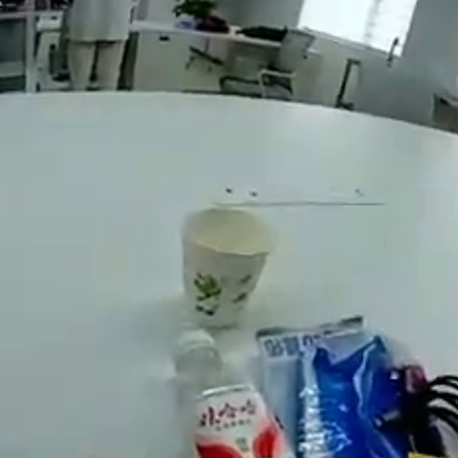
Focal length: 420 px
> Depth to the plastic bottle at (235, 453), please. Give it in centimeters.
About 20.2 cm from the camera.
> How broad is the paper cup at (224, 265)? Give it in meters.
My estimate is 0.061 m.
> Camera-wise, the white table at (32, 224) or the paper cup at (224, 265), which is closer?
I'd say the paper cup.
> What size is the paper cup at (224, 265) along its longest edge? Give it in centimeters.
Probably 9.9 cm.
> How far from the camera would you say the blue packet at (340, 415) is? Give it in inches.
Maybe 10.8 in.
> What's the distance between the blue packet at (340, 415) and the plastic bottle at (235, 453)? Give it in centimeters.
About 9.8 cm apart.
